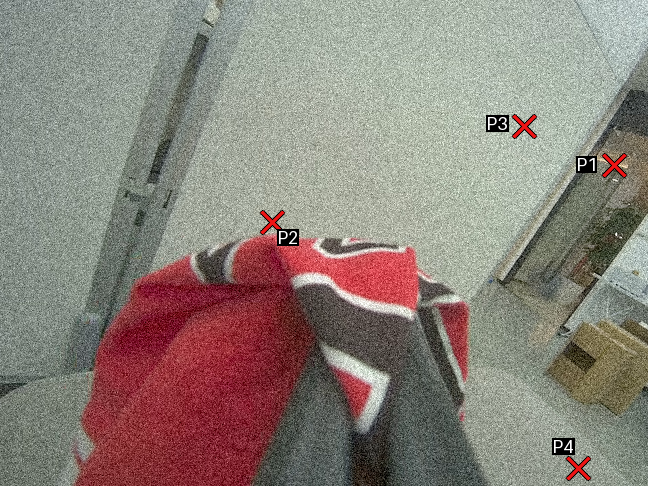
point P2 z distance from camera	688 mm
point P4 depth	596 mm
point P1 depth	3666 mm
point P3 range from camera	825 mm
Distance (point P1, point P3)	4198 mm
